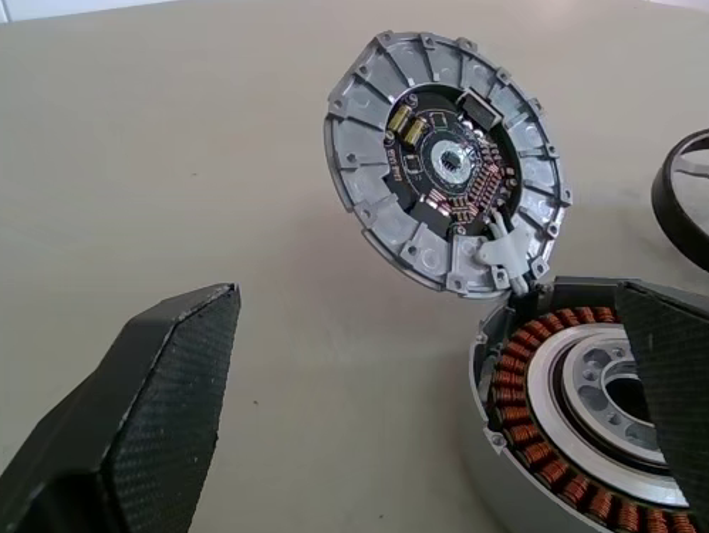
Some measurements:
The camera is separated from the point at column 301, row 347 by 6.7 inches.
The range from the camera to the lid at column 448, row 164 is 6.2 inches.
In camera coordinates, the point at column 157, row 407 has a depth of 2.6 inches.
The distance from the camera to the point at column 306, row 421 is 6.0 inches.
